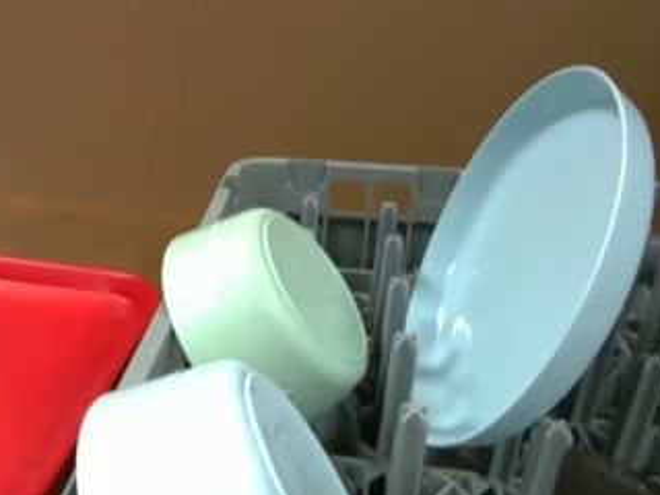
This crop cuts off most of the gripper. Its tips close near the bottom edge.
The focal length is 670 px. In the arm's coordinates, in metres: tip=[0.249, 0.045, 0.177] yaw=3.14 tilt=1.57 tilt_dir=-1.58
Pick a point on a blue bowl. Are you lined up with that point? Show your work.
Blue bowl: pixel (223, 489)
Where the gripper would land if lowered vertically: below the image
Error right in the image ~ -0.002 m
Error up in the image ~ 0.061 m
Image right, in the arm's axes = (cos(yaw), sin(yaw)) = (cos(3.14), sin(3.14)) = (-1.000, 0.002)
Image up, in the arm's axes = (-sin(yaw), cos(yaw)) = (-0.002, -1.000)
Move = error right * image right + error up * image up = -0.002 * (-1.000, 0.002) + 0.061 * (-0.002, -1.000) = (0.002, -0.061) m
New position = tip + move = (0.249, 0.045) + (0.002, -0.061) = (0.251, -0.016) m
Distance to move = sqrt(0.002**2 + (-0.061)**2) = 0.061 m
Lined up (within 0.02 m)? 0.061 >= 0.02, so no
